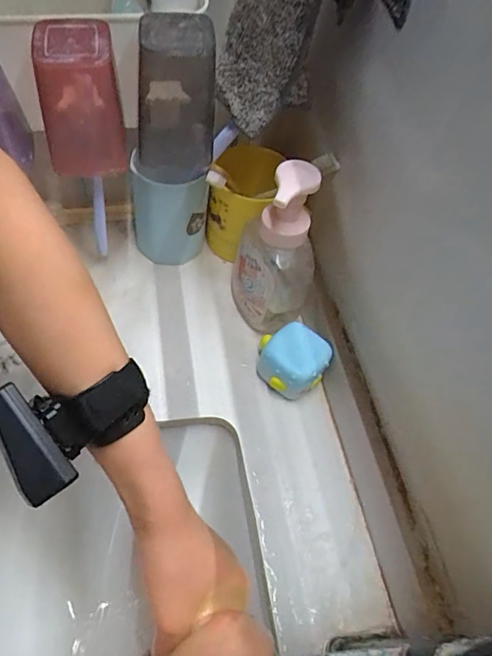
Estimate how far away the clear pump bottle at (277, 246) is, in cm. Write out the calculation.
Opposite edges: (304, 161), (256, 332)
Physical size ≈ 16.3 cm
Size in pixels = √((304 − 256)² + (332 − 161)²) = 178 px
Focal length ≈ 460 px
Distance = focal length × physical size / size in pixels = 460 × 16.3 / 178 = 42.1 cm
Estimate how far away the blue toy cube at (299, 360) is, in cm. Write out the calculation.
Opposite edges: (262, 337), (320, 381)
Physical size ≈ 6.7 cm
Size in pixels = √((320 − 262)² + (381 − 337)²) = 73 px
Distance = focal length × physical size / size in pixels = 460 × 6.7 / 73 = 42.2 cm
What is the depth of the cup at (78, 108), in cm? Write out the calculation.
Opposite edges: (66, 19), (91, 177)
Physical size ≈ 12.4 cm
Size in pixels = √((91 − 66)² + (177 − 19)²) = 160 px
Distance = focal length × physical size / size in pixels = 460 × 12.4 / 160 = 35.6 cm
